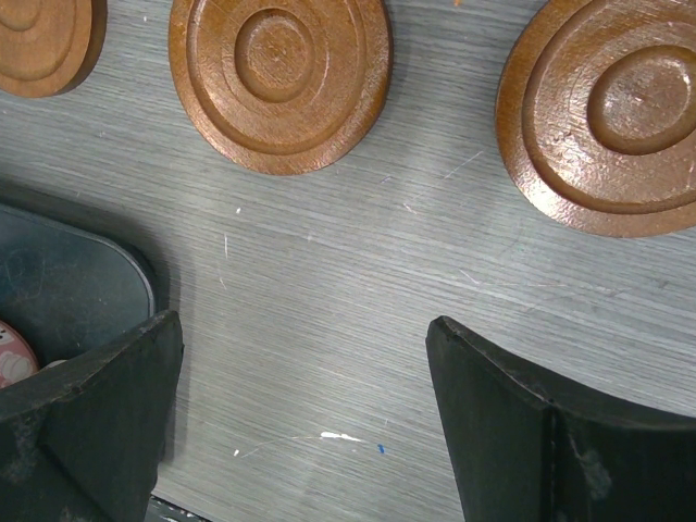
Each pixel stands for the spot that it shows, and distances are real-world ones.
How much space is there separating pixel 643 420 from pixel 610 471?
1.3 centimetres

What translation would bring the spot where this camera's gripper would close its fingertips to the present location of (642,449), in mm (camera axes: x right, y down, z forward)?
(48, 2, -93)

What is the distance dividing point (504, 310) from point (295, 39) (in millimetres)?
168

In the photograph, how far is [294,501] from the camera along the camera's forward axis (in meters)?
0.356

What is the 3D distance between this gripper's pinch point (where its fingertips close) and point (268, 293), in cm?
13.8

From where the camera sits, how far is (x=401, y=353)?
0.906 feet

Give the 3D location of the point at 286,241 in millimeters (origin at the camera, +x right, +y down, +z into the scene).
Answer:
(-35, -11, 265)

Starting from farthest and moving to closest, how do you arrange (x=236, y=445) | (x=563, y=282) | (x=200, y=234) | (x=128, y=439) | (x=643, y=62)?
1. (x=236, y=445)
2. (x=200, y=234)
3. (x=563, y=282)
4. (x=643, y=62)
5. (x=128, y=439)

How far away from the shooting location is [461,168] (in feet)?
0.740

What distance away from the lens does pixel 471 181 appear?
0.744ft

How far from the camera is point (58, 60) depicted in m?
0.242

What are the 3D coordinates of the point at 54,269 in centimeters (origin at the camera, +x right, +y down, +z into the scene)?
(-20.8, 0.6, 31.7)

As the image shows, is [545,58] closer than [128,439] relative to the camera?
No

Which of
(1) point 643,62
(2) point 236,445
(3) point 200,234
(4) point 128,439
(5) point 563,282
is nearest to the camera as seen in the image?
(4) point 128,439

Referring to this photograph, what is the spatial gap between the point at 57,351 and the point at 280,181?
24.7cm

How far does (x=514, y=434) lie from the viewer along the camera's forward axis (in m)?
0.088

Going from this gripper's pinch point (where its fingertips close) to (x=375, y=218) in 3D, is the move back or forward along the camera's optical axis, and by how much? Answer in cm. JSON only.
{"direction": "forward", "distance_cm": 9.7}

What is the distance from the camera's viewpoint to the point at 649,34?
0.594 ft

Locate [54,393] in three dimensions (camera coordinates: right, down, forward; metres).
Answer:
(-0.052, 0.023, 0.079)

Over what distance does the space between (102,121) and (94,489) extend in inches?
9.24

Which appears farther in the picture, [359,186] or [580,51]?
[359,186]

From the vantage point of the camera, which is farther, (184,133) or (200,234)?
(200,234)

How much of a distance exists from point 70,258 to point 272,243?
0.154 m

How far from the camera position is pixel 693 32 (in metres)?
0.178

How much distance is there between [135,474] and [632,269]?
0.222 m

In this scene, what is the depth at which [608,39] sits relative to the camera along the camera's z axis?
184 millimetres

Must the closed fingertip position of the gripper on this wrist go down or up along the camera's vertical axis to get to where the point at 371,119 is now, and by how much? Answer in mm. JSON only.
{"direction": "up", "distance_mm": 85}
